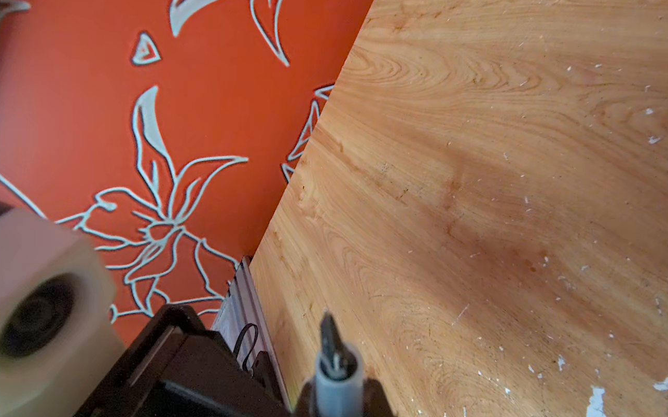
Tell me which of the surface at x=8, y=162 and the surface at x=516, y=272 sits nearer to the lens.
surface at x=516, y=272
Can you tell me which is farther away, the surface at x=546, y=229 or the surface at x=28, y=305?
surface at x=546, y=229
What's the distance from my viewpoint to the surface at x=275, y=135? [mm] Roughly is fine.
605
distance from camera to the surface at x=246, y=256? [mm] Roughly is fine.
670
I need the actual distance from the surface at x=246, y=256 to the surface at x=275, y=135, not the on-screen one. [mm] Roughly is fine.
223
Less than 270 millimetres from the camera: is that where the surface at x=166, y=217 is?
no
